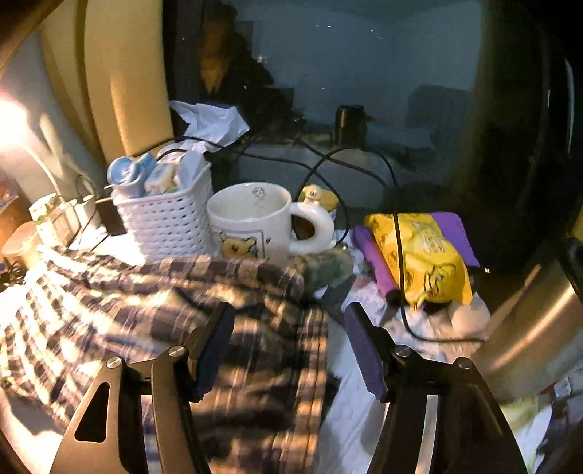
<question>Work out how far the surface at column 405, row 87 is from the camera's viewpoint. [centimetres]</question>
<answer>Around 25.8 cm.</answer>
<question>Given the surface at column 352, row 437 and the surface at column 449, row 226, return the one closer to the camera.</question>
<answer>The surface at column 352, row 437.</answer>
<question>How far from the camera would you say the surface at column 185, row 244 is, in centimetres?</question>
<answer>Around 22.5 cm.</answer>
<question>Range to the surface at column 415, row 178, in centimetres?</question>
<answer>Around 34.4 cm.</answer>
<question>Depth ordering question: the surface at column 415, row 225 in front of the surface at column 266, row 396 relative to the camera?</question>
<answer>No.</answer>
